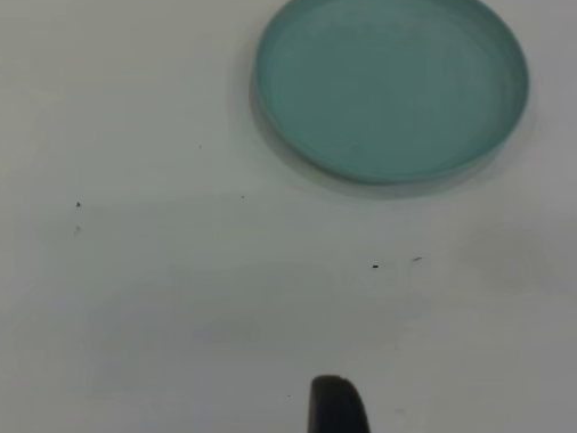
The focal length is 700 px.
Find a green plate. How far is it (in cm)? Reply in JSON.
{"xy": [392, 82], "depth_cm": 52.8}
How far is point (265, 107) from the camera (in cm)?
50.7
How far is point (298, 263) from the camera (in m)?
0.469
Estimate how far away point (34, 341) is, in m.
0.453
